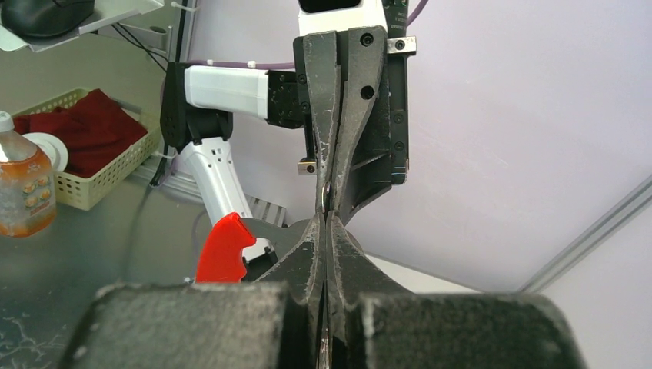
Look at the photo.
Question: Report the depth difference of pixel x=271, y=167 with respect to pixel x=110, y=283. In millimeters, please. Number only.
Answer: 250

Question: What's the difference between how far pixel x=615, y=103 is and how far pixel x=307, y=71 is from the camera (millimeters)? Number only.
Answer: 443

Question: What is the distance between the camera and pixel x=78, y=150 (millimeters)? Number only.
Answer: 664

Question: 2000 millimeters — is pixel x=569, y=320 closer than that to the camera? Reply YES or NO.
Answer: YES

